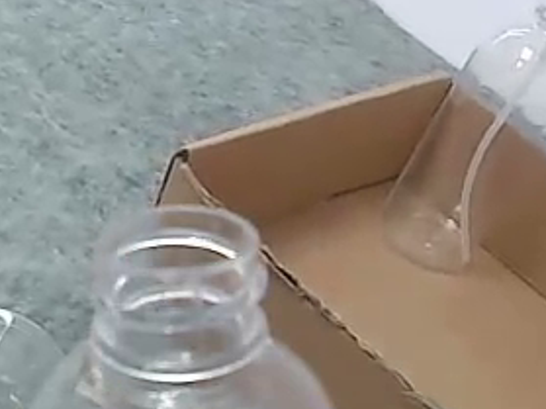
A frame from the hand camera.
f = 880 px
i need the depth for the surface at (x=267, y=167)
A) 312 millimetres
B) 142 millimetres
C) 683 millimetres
A
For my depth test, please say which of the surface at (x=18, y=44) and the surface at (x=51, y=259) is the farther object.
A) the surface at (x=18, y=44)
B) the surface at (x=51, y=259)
A
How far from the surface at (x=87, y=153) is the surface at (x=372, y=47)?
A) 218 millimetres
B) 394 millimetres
A
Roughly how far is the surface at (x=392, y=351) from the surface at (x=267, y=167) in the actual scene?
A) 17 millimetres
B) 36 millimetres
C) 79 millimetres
C
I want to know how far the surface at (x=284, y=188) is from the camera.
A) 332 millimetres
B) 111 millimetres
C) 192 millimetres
A
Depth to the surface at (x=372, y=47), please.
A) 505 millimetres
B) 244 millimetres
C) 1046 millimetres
A
